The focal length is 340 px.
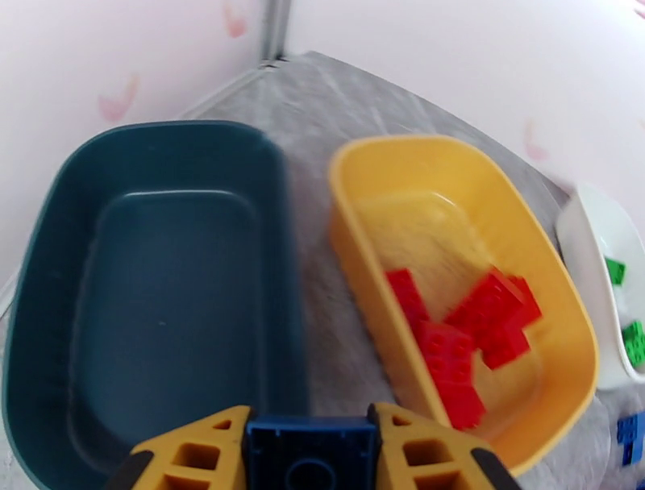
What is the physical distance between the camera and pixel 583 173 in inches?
13.64

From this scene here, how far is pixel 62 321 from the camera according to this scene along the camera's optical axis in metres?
0.169

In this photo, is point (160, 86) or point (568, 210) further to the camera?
point (160, 86)

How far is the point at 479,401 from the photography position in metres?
0.174

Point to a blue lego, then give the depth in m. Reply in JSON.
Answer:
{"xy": [311, 452], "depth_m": 0.072}

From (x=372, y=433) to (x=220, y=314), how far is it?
15.9cm

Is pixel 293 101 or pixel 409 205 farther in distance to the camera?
pixel 293 101

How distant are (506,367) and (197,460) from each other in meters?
0.241

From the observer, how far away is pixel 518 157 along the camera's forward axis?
1.292 feet

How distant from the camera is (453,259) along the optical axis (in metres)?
0.269

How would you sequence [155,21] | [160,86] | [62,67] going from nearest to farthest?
[62,67] → [155,21] → [160,86]

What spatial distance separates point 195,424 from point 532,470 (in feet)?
0.876

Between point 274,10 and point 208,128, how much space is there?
30.9 centimetres

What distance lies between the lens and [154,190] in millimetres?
248

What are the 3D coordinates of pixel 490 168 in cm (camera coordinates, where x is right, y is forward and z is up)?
(15.4, 25.8, 7.3)

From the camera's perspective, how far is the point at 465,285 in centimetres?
25.7

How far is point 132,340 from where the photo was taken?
0.625 ft

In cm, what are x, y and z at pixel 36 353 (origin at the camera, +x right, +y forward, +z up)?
(-16.0, 13.6, -5.8)
